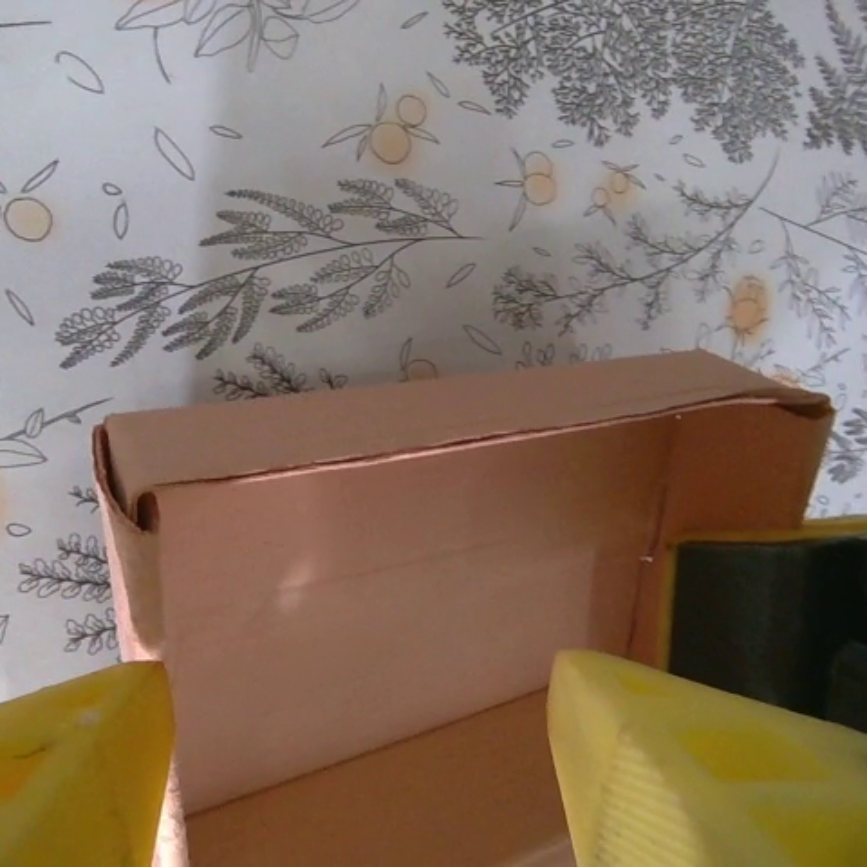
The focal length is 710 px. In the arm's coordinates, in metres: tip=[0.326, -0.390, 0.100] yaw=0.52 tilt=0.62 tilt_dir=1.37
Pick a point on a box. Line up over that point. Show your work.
Box: at (360, 569)
Spot straight below the gripper: (232, 597)
Gap right in the picture ≈ 0.029 m
Gap up in the picture ≈ 0.003 m
Picture right, in the arm's axes = (cos(yaw), sin(yaw)) = (cos(0.52), sin(0.52)) = (0.868, 0.497)
Picture up, in the arm's axes = (-sin(yaw), cos(yaw)) = (-0.497, 0.868)
Move = gap right · picture right + gap up · picture up = 0.029 · (0.868, 0.497) + 0.003 · (-0.497, 0.868) = (0.024, 0.017) m
Target = tip + move = (0.326, -0.390) + (0.024, 0.017) = (0.350, -0.373) m
Length of the move = √(0.024² + 0.017²) = 0.029 m
Lined up before moving (within 0.02 m)? 0.029 ≥ 0.02, so no
